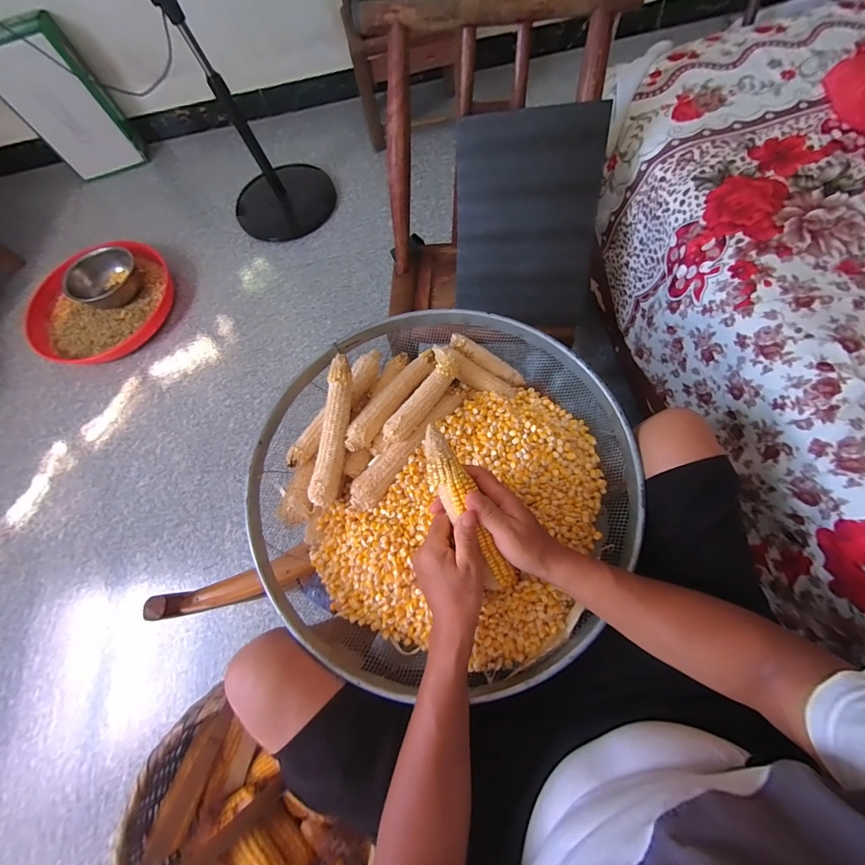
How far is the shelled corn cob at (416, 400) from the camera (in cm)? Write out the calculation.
Endpoints: (449, 368), (384, 442)
Actual size ≈ 13.9 cm
Size in pixels = √((449 - 384)² + (442 - 368)²) = 98 px
Focal length ≈ 370 px
Depth = focal length × actual size / size in pixels = 370 × 13.9 / 98 = 52.5 cm
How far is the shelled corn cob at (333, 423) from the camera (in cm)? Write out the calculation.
Endpoints: (346, 357), (320, 509)
Actual size ≈ 21.8 cm
Size in pixels = √((346 - 320)² + (509 - 357)²) = 154 px
Depth = focal length × actual size / size in pixels = 370 × 21.8 / 154 = 52.4 cm
